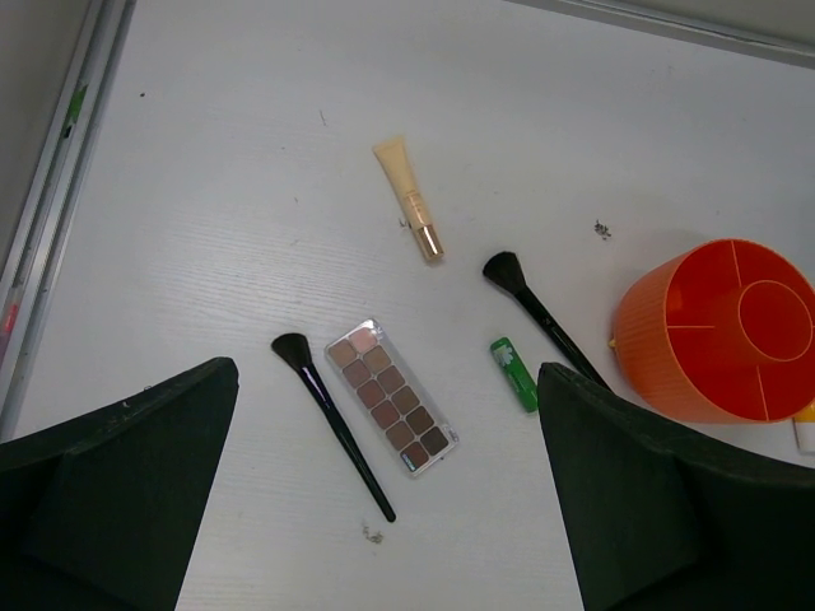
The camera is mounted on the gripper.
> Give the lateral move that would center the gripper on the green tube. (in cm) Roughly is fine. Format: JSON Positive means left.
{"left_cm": -9}
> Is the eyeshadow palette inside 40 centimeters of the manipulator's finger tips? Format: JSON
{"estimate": true}
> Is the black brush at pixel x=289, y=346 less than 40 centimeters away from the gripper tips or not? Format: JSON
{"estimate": true}
